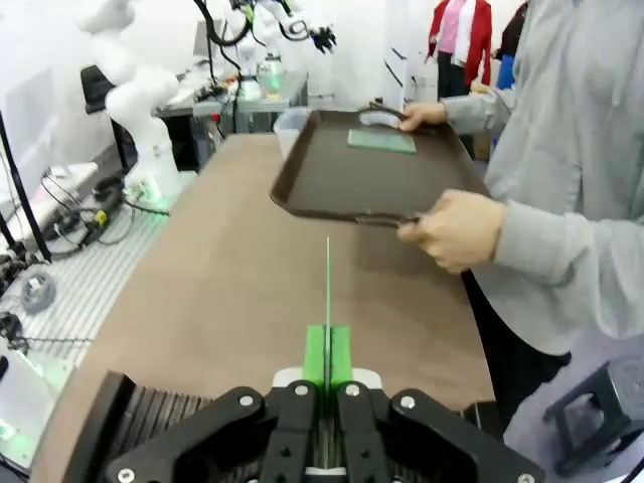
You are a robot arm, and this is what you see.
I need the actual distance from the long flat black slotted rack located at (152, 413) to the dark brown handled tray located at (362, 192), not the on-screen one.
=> About 0.397 meters
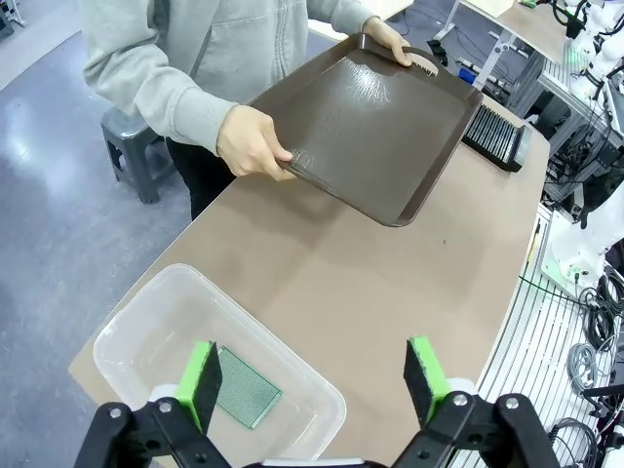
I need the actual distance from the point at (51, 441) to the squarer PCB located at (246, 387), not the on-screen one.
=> About 1.298 meters
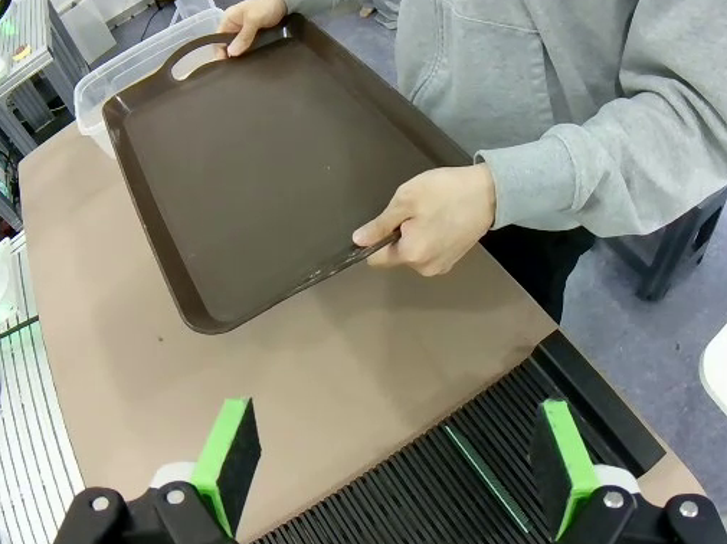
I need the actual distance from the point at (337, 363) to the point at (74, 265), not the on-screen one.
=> About 0.477 meters
